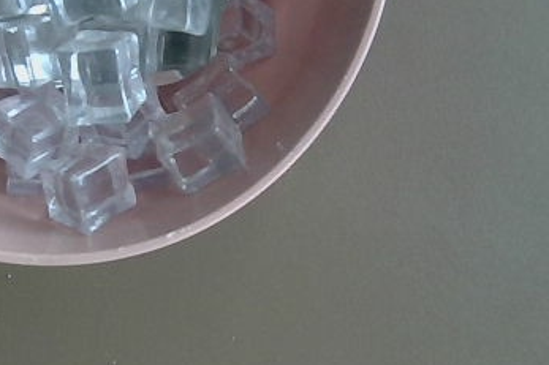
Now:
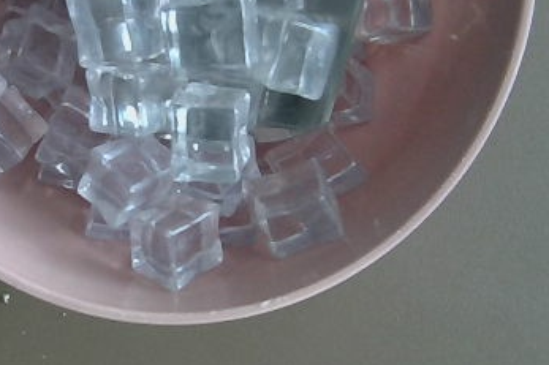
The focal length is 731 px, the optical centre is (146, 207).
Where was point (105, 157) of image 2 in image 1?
[10, 113]
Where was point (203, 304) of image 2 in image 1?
[114, 242]
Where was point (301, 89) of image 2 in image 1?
[188, 26]
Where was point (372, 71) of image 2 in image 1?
[272, 7]
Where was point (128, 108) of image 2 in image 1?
[21, 61]
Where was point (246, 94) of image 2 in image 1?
[132, 35]
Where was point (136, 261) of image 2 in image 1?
[53, 210]
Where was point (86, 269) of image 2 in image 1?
[4, 222]
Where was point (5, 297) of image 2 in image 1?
out of view
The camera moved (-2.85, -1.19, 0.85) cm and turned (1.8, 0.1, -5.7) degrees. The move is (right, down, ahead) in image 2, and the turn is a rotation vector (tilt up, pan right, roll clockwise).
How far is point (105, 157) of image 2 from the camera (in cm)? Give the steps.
In image 1: (10, 113)
Lens distortion: small
Corrected for the turn = (10, 113) rotated by (-1.8, -0.1, 5.7) degrees = (18, 123)
Parallax in x = 18 - 105 = -87 px
Pixels from centre = 18 - 146 = -128 px
Depth = (focal length * move right - pixels from centre * move ahead) / parallax = (731 * (-2.85) - (-128) * 0.85) / (-87) = (-2083.35 - (-108.8)) / (-87) = -1974.55 / (-87) = 22.7 cm
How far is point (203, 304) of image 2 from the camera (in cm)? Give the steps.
In image 1: (114, 242)
Lens distortion: small
Corrected for the turn = (114, 242) rotated by (-1.8, -0.1, 5.7) degrees = (108, 262)
Parallax in x = 108 - 203 = -95 px
Pixels from centre = 108 - 146 = -38 px
Depth = (focal length * move right - pixels from centre * move ahead) / parallax = (731 * (-2.85) - (-38) * 0.85) / (-95) = (-2083.35 - (-32.3)) / (-95) = -2051.05 / (-95) = 21.6 cm
